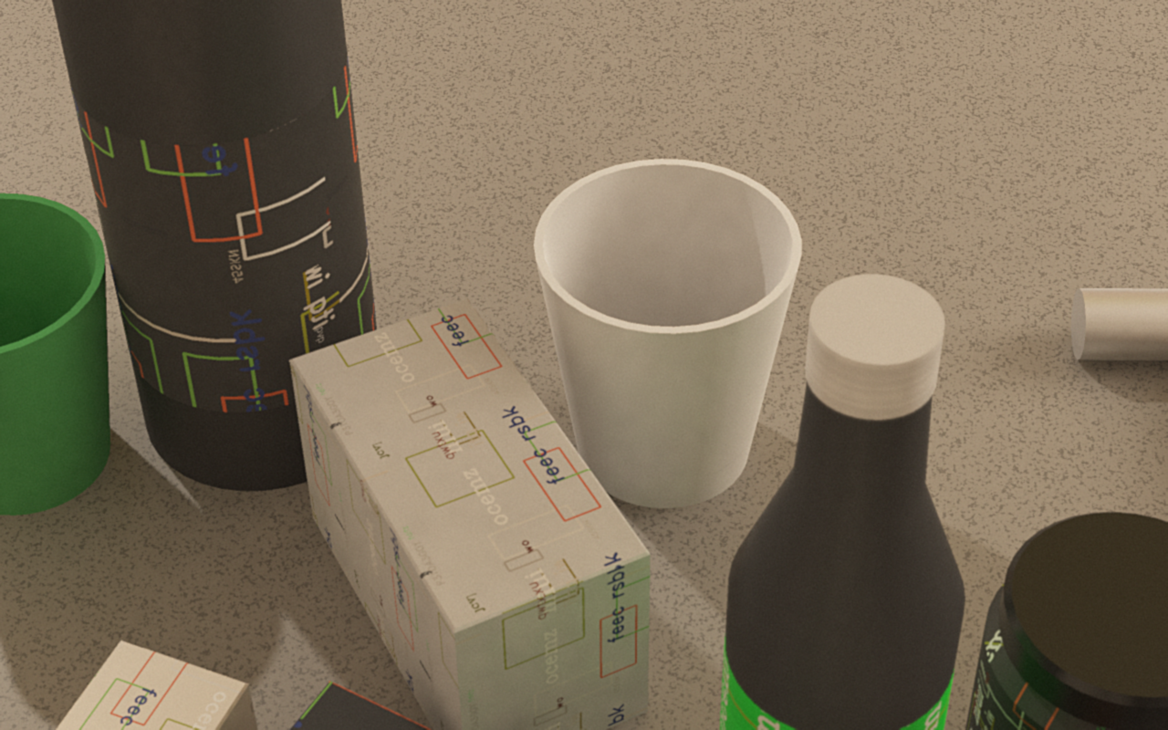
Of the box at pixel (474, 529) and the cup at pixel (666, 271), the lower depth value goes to the box.
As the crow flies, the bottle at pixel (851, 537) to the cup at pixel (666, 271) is 268mm.
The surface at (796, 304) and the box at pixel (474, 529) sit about 231mm from each other.
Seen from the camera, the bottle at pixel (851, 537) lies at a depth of 501mm.
